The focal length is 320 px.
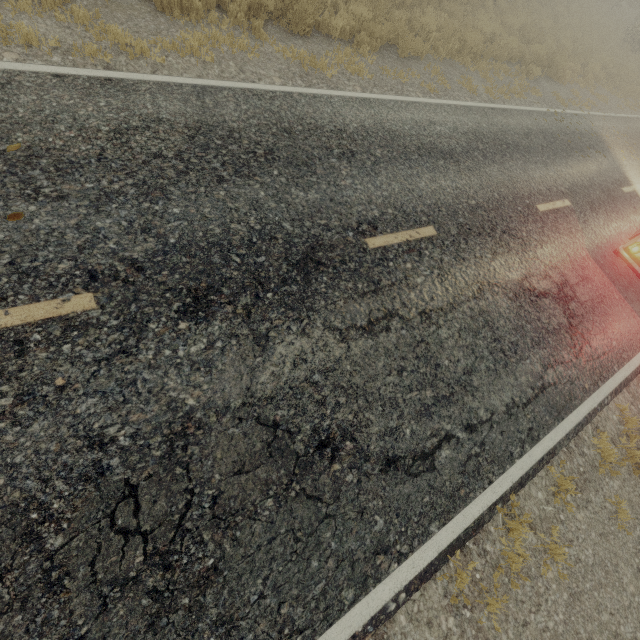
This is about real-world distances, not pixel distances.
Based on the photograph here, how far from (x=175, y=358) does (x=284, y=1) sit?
8237 millimetres

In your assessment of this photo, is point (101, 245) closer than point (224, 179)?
Yes

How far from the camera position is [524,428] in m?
4.47

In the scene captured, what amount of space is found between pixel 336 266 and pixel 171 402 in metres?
2.61

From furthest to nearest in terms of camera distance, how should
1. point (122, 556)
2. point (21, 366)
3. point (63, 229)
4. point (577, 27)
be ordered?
point (577, 27) → point (63, 229) → point (21, 366) → point (122, 556)

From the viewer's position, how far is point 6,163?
3426 mm

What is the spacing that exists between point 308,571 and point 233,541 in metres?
0.74

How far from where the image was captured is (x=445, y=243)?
5449 millimetres

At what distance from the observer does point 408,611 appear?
315 cm

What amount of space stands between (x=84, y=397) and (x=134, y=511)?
3.43 ft

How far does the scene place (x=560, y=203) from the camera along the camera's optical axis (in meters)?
7.66

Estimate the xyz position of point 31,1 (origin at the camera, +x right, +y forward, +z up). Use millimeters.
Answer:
(-4339, 4812, 4790)

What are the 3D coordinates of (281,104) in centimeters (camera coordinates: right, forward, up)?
(-68, 565, 381)

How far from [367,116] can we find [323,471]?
6553 mm

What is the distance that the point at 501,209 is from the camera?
21.6 ft

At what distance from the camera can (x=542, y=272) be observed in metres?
6.15

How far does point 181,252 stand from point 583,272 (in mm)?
7754

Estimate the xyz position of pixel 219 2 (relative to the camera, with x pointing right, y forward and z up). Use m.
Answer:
(-2.10, 6.68, 6.62)

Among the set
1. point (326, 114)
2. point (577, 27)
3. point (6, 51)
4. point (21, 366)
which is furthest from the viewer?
point (577, 27)

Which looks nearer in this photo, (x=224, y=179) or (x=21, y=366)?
(x=21, y=366)

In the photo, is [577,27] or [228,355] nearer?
[228,355]

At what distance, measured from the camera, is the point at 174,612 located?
245 cm

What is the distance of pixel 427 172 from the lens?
20.4 ft
